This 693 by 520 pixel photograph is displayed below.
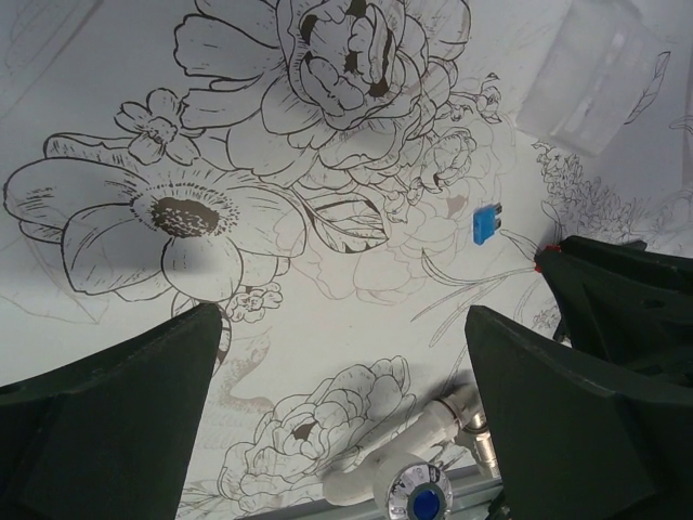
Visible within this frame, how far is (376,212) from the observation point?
19.1 centimetres

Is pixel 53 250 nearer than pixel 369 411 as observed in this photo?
Yes

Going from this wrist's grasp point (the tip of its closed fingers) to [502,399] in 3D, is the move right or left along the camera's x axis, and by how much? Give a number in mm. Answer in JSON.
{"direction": "right", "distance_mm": 49}

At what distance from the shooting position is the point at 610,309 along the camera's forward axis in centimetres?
22.6

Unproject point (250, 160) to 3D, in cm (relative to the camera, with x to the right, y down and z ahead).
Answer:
(-3.4, -3.6, 15.1)

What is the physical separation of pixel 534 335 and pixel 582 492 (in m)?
0.04

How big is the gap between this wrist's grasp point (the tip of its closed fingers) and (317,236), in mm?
44

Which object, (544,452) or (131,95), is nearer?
(544,452)

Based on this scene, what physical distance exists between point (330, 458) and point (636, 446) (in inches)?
9.61

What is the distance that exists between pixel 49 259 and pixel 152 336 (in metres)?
0.06

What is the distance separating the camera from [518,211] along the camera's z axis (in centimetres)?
24.2

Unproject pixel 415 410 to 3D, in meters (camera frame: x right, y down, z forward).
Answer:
(0.048, 0.105, 0.298)

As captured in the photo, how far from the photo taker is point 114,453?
0.274 feet

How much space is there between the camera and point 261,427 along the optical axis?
0.23 m

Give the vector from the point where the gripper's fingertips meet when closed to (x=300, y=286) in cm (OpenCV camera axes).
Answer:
(-1.5, -0.7, 4.1)

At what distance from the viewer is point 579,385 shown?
0.08 metres

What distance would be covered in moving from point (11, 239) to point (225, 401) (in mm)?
116

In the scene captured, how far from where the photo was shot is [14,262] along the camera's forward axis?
0.13 m

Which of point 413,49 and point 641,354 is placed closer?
point 413,49

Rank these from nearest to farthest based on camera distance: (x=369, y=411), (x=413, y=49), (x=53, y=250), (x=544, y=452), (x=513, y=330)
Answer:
(x=544, y=452), (x=513, y=330), (x=53, y=250), (x=413, y=49), (x=369, y=411)

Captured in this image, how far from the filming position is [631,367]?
0.21 meters

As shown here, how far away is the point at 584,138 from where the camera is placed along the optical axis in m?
0.24

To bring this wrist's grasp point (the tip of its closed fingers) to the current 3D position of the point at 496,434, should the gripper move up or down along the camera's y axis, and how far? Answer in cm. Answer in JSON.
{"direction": "down", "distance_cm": 3.2}

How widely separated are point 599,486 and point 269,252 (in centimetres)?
13.4

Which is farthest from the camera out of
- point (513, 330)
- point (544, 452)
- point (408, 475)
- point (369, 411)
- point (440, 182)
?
point (369, 411)

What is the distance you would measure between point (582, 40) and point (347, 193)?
0.447 feet

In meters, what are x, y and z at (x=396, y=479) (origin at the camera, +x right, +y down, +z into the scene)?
(0.026, 0.114, 0.221)
